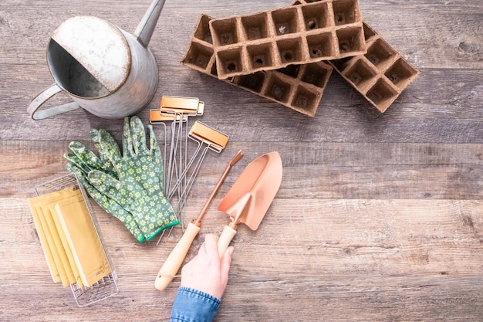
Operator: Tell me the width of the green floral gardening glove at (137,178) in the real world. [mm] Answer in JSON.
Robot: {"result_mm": 122}
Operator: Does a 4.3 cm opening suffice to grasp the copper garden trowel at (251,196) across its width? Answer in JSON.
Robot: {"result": false}
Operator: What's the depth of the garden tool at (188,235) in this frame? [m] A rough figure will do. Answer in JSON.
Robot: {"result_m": 1.04}
